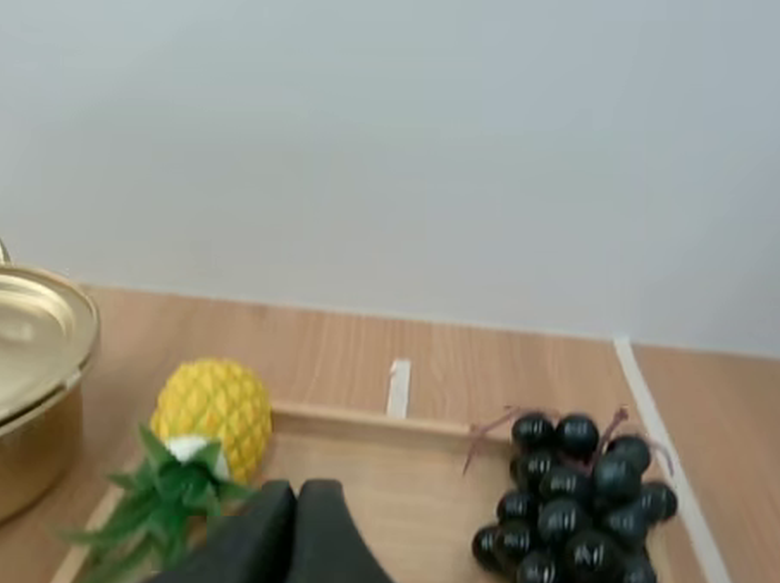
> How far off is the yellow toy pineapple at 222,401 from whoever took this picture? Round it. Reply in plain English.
About 31 centimeters.
